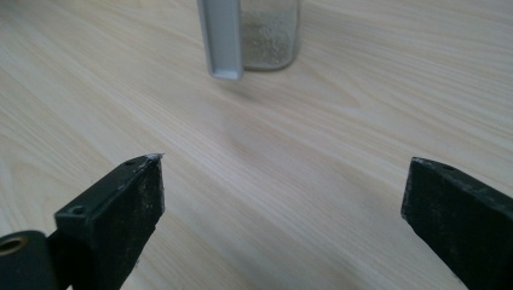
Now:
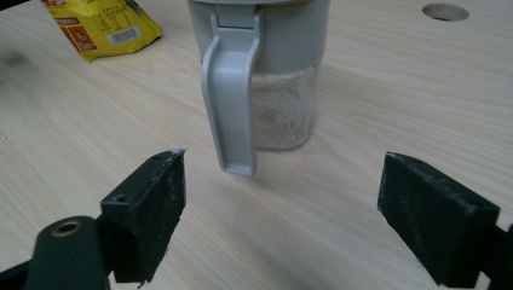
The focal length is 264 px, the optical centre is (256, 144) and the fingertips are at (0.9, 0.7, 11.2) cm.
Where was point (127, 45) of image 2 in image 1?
out of view
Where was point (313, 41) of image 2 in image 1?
out of view
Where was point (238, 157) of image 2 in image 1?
[226, 64]
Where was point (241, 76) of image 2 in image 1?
out of view
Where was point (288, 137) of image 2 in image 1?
[273, 55]
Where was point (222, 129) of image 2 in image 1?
[212, 34]
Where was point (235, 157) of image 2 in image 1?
[223, 64]
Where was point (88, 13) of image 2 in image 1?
out of view
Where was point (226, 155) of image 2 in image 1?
[215, 61]
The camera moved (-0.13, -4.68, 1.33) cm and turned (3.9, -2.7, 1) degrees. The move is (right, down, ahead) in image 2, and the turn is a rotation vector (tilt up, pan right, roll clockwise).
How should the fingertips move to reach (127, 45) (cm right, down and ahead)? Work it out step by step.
Match in image 1: out of view, so can't triangulate
Depth ~ 29.0 cm
Right of the camera = (x - centre x) * depth / focal length = (127 - 256) * 29.0 / 264 = -14.2 cm
Down from the camera = (y - centre y) * depth / focal length = (45 - 144) * 29.0 / 264 = -10.9 cm
Offset = (right, down, depth) - fingertips = (-14.2, -10.9, 29.0) - (0.9, 0.7, 11.2) = (-15.1, -11.6, 17.8) cm
Would closing now pinch that exact spot? no
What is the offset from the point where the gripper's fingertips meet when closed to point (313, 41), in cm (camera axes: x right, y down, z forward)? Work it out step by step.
Match in image 1: out of view, so can't triangulate
Depth ~ 13.4 cm
Right of the camera = (x - centre x) * depth / focal length = (313 - 256) * 13.4 / 264 = 2.9 cm
Down from the camera = (y - centre y) * depth / focal length = (41 - 144) * 13.4 / 264 = -5.2 cm
Offset = (right, down, depth) - fingertips = (2.9, -5.2, 13.4) - (0.9, 0.7, 11.2) = (2.0, -5.9, 2.2) cm
Would closing now pinch that exact spot? no
